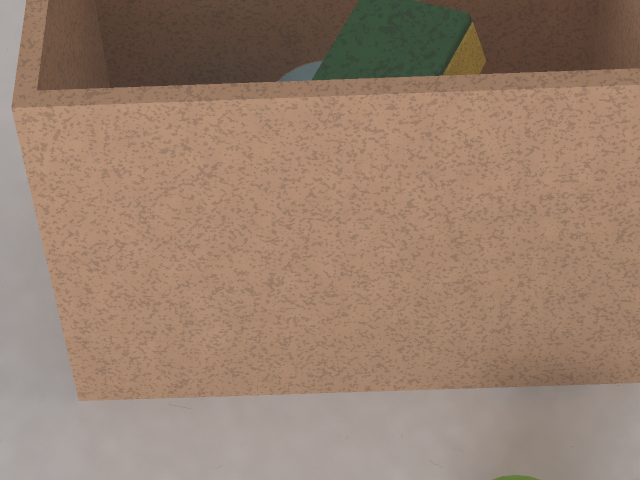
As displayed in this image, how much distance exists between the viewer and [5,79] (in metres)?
1.207

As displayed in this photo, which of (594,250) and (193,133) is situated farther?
(594,250)

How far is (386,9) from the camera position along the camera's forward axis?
992 millimetres

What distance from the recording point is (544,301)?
980 millimetres

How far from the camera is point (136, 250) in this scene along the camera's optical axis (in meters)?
0.949

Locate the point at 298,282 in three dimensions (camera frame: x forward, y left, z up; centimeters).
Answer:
(96.8, 1.1, -2.1)

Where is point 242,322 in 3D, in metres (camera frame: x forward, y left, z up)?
(0.991, 0.039, -0.042)

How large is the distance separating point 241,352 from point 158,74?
0.646ft

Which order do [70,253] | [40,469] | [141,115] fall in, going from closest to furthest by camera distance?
[141,115]
[70,253]
[40,469]

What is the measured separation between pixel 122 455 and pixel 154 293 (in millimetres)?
97

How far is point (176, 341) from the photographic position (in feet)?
3.288

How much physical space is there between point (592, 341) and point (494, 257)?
0.283 feet

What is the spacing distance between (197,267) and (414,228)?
0.109 metres

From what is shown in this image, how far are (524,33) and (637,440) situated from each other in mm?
244

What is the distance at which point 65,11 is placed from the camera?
973mm

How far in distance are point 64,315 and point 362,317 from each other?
0.495 ft

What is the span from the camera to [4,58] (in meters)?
1.220

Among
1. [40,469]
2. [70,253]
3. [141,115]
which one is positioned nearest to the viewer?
[141,115]

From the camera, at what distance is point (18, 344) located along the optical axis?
3.502 ft

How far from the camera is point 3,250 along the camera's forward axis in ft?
3.653

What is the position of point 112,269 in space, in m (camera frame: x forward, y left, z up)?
(0.959, 0.102, -0.015)

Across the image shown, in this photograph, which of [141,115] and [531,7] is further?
[531,7]
